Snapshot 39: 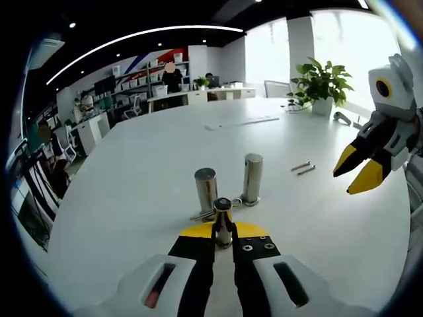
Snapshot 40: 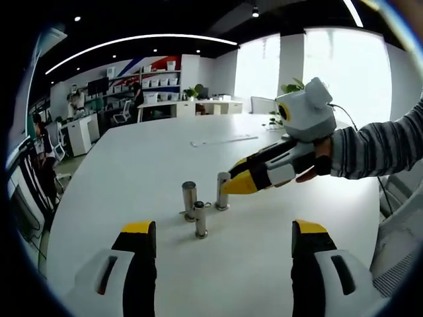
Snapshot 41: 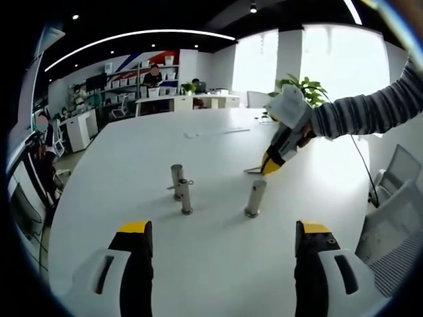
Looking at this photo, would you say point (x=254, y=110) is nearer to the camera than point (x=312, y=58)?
Yes
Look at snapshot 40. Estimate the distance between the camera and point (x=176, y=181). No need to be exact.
The distance from the camera to point (x=176, y=181) is 1 foot.
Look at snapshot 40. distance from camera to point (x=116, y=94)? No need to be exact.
In camera coordinates, point (x=116, y=94) has a depth of 11 feet.
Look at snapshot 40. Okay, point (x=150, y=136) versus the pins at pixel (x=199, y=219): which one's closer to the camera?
Point (x=150, y=136) and the pins at pixel (x=199, y=219) differ in depth, and the closer of them is the pins at pixel (x=199, y=219).
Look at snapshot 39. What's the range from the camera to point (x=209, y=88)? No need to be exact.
Point (x=209, y=88) is at a depth of 11 feet.
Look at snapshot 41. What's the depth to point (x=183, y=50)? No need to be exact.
The distance between the camera and point (x=183, y=50) comes out to 13 feet.
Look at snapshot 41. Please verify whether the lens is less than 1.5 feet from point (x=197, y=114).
No
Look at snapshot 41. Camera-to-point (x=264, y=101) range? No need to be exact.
Relative to the camera, point (x=264, y=101) sits at a depth of 6 feet.
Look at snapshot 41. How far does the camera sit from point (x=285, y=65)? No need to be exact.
Judging by eye, point (x=285, y=65) is 7 feet from the camera.
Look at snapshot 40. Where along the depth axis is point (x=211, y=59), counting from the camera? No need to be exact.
Point (x=211, y=59) sits 15 feet from the camera.
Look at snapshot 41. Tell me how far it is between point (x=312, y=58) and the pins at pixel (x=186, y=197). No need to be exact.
A string stretched from point (x=312, y=58) to the pins at pixel (x=186, y=197) would measure 10 feet.
